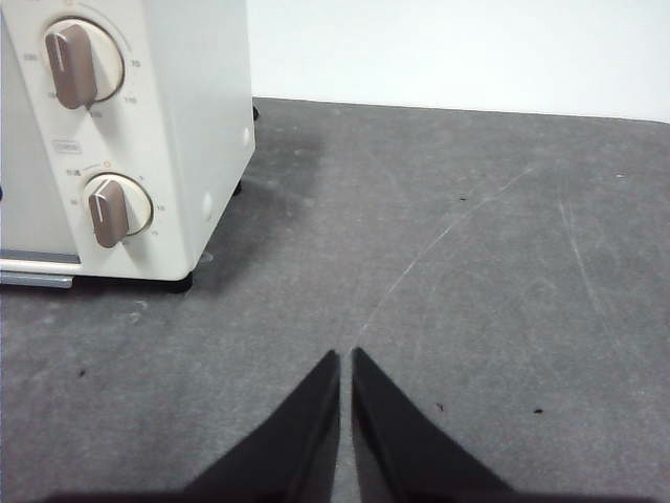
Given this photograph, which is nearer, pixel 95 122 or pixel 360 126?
pixel 95 122

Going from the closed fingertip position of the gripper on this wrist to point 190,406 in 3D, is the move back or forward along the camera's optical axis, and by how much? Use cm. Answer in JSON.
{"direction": "forward", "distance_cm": 12.2}

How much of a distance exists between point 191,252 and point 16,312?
11.9cm

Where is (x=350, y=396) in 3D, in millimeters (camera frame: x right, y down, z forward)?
(4, 80, 257)

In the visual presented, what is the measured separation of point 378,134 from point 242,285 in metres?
0.34

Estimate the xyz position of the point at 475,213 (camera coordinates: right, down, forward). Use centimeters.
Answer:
(12.3, -3.4, 43.8)

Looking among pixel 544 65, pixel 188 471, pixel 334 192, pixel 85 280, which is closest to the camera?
pixel 188 471

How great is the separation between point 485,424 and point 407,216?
8.56 inches

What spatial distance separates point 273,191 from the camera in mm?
454

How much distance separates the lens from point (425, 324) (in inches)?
12.13

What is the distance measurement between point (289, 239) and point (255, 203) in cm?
6.7

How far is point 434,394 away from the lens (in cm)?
26.0

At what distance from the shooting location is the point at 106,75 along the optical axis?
216 mm

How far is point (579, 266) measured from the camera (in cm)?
37.2

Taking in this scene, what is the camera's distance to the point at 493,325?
12.21 inches

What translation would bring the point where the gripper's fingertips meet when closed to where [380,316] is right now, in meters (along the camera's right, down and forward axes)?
(0.024, 0.015, 0.189)

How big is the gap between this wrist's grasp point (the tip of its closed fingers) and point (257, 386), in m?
0.15

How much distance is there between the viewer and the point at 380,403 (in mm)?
90

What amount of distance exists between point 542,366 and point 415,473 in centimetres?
24.2

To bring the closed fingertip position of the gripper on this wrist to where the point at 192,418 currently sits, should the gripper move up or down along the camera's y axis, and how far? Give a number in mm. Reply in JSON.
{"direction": "down", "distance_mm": 56}

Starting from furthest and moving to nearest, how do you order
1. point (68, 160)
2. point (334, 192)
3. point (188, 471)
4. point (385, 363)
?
1. point (334, 192)
2. point (385, 363)
3. point (68, 160)
4. point (188, 471)

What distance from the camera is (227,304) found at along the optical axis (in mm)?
313

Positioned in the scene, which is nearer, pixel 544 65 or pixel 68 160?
pixel 68 160

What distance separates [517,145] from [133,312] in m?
0.48

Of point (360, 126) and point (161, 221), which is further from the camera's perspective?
point (360, 126)

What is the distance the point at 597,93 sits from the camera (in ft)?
2.25

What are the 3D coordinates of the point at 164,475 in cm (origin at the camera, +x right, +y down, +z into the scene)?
(-8.1, 10.2, 21.4)
